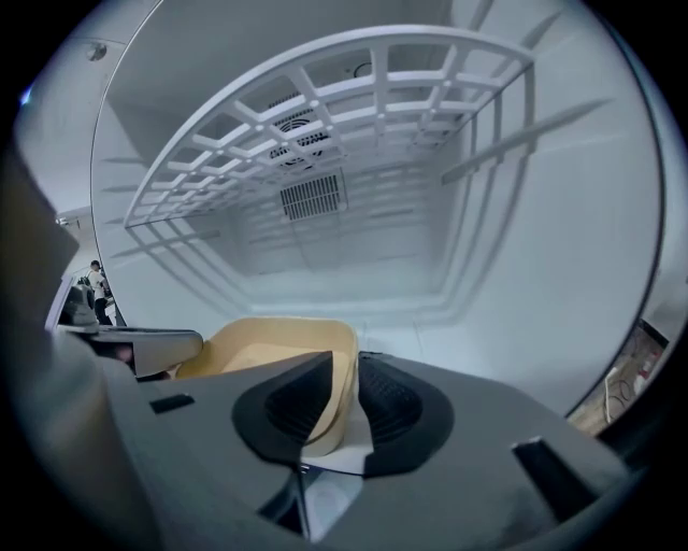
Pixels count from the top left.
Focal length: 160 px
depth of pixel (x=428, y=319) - 196 mm
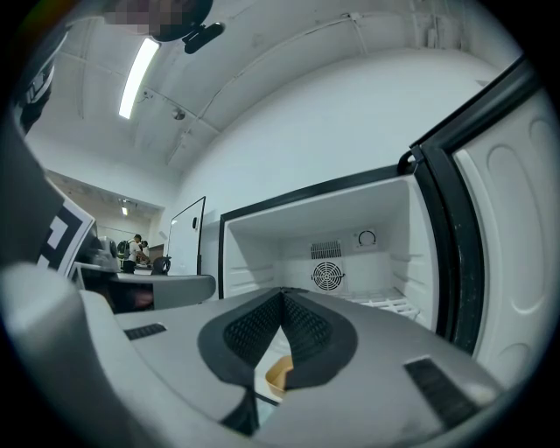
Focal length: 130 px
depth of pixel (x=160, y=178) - 2317 mm
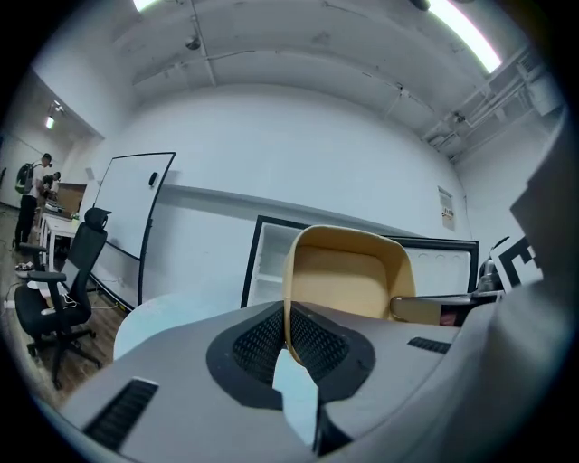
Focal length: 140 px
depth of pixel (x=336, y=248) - 154 mm
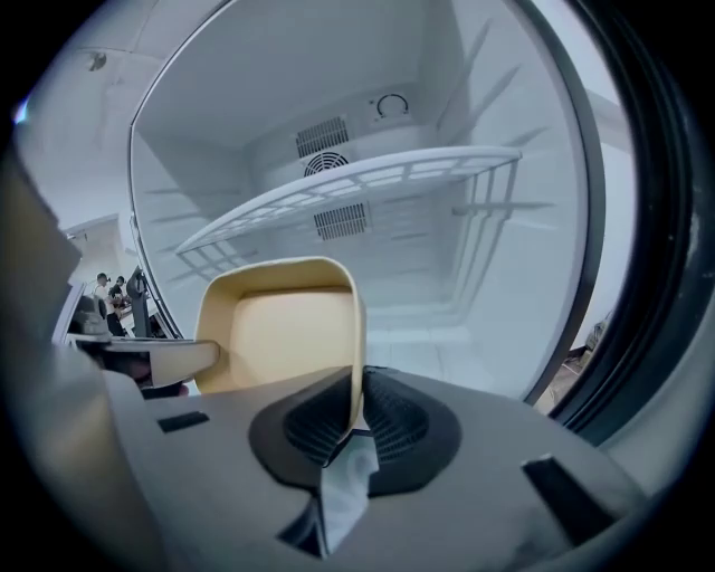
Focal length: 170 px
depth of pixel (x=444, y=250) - 253 mm
